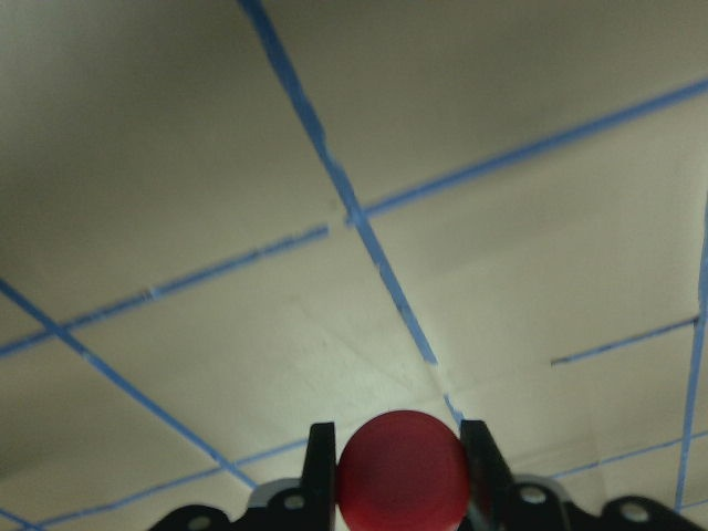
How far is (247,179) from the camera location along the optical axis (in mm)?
316

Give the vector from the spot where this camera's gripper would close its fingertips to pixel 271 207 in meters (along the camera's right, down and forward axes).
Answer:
(-0.067, -0.096, 0.170)

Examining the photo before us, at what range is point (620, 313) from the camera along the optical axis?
1.459 ft

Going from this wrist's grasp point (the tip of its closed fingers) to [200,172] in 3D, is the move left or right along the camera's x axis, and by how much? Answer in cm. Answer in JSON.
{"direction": "left", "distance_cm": 10.6}

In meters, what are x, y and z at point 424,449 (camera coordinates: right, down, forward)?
(0.018, 0.050, 0.141)

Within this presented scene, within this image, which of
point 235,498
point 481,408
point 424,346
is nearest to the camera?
point 424,346

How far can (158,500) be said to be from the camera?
558 mm

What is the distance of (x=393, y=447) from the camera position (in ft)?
0.47

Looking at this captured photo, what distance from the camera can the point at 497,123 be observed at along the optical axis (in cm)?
31.1

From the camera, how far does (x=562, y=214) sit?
36.4 cm

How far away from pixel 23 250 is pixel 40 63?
12.8 cm

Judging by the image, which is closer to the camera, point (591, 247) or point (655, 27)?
point (655, 27)

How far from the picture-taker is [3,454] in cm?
47.0

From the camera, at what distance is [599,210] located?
1.199ft

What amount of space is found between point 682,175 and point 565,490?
0.48 metres

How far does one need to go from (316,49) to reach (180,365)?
274 millimetres

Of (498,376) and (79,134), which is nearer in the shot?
(79,134)

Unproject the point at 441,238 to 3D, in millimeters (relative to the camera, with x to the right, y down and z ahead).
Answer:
(60, -21, 365)

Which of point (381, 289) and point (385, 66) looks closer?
point (385, 66)

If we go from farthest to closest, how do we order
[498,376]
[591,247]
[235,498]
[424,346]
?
[235,498] → [498,376] → [424,346] → [591,247]

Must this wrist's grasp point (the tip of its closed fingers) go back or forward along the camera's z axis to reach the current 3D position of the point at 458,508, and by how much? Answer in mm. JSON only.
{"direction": "back", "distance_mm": 27}

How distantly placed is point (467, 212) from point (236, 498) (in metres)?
0.43

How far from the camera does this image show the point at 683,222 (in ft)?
1.26

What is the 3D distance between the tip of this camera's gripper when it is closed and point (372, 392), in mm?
320

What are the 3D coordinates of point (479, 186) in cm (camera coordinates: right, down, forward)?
(8.1, -5.4, 34.0)

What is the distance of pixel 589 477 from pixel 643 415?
137 mm

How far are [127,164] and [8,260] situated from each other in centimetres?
11.3
